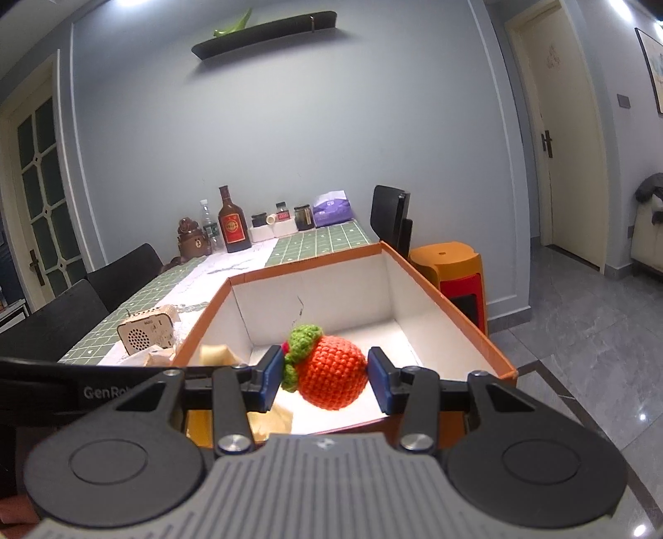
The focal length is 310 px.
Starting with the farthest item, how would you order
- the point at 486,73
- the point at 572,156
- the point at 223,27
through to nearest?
the point at 572,156 → the point at 486,73 → the point at 223,27

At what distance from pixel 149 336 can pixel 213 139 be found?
99.5 cm

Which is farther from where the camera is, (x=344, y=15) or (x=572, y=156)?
(x=572, y=156)

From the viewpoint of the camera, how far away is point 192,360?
24.1cm

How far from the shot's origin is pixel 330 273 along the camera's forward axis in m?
0.413

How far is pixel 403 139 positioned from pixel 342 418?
1204mm

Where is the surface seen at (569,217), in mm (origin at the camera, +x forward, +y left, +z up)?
(2026, -2081, 525)

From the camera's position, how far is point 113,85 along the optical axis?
1016 mm

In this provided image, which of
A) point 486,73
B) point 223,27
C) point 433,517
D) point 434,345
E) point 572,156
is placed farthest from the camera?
point 572,156

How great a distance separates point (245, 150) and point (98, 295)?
2.644 feet

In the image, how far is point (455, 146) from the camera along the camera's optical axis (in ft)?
3.956

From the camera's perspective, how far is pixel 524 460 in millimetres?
44

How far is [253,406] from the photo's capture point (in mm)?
93

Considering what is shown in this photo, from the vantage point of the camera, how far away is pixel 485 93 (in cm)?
111.3

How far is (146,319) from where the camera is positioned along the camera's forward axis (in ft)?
1.489

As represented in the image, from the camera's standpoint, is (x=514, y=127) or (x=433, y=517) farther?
(x=514, y=127)

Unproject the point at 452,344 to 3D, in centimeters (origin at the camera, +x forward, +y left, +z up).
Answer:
(21.6, -9.4, -4.9)

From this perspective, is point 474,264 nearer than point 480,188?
Yes

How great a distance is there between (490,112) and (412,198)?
1.945 feet

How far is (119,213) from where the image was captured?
48.82 inches

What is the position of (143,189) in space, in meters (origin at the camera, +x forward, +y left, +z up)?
(1.210, 0.842, 0.413)

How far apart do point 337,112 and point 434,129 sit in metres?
0.424

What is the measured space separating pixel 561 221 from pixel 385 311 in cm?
270.6
